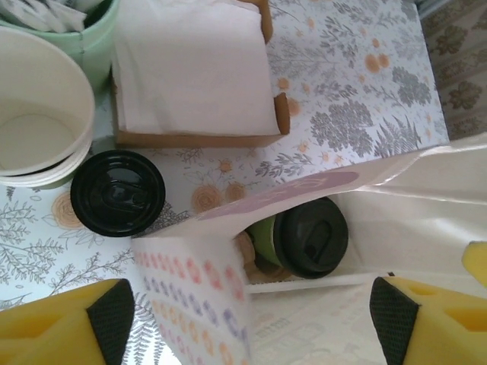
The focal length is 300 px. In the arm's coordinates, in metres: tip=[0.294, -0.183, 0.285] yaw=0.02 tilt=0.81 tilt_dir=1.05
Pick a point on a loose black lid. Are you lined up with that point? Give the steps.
Loose black lid: at (118, 192)
Where the gripper would land if lowered straight down: (134, 263)
Offset right in the image ≈ -0.023 m
Offset up in the image ≈ 0.073 m
Image right, in the arm's axes = (cos(yaw), sin(yaw)) = (cos(0.02), sin(0.02)) = (1.000, 0.020)
Image up, in the arm's axes = (-sin(yaw), cos(yaw)) = (-0.020, 1.000)
Move = offset right × image right + offset up × image up = -0.023 × (1.000, 0.020) + 0.073 × (-0.020, 1.000) = (-0.024, 0.073) m
Target = tip + move = (0.294, -0.183) + (-0.024, 0.073) = (0.270, -0.110) m
Distance to move = √((-0.024)² + 0.073²) = 0.077 m
Lined up (within 0.02 m)? 0.077 ≥ 0.02, so no
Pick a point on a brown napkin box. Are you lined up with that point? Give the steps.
Brown napkin box: at (199, 141)
Where the gripper would land if lowered straight down: (134, 263)
Offset right in the image ≈ 0.061 m
Offset up in the image ≈ 0.140 m
Image right, in the arm's axes = (cos(yaw), sin(yaw)) = (cos(0.02), sin(0.02)) = (1.000, 0.020)
Image up, in the arm's axes = (-sin(yaw), cos(yaw)) = (-0.020, 1.000)
Move = offset right × image right + offset up × image up = 0.061 × (1.000, 0.020) + 0.140 × (-0.020, 1.000) = (0.058, 0.141) m
Target = tip + move = (0.294, -0.183) + (0.058, 0.141) = (0.352, -0.042) m
Distance to move = √(0.058² + 0.141²) = 0.152 m
Lined up (within 0.02 m)? 0.152 ≥ 0.02, so no
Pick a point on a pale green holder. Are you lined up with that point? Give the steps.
Pale green holder: at (99, 42)
Where the gripper would land if lowered straight down: (134, 263)
Offset right in the image ≈ -0.054 m
Offset up in the image ≈ 0.164 m
Image right, in the arm's axes = (cos(yaw), sin(yaw)) = (cos(0.02), sin(0.02)) = (1.000, 0.020)
Image up, in the arm's axes = (-sin(yaw), cos(yaw)) = (-0.020, 1.000)
Move = offset right × image right + offset up × image up = -0.054 × (1.000, 0.020) + 0.164 × (-0.020, 1.000) = (-0.057, 0.163) m
Target = tip + move = (0.294, -0.183) + (-0.057, 0.163) = (0.237, -0.020) m
Distance to move = √((-0.057)² + 0.163²) = 0.173 m
Lined up (within 0.02 m)? 0.173 ≥ 0.02, so no
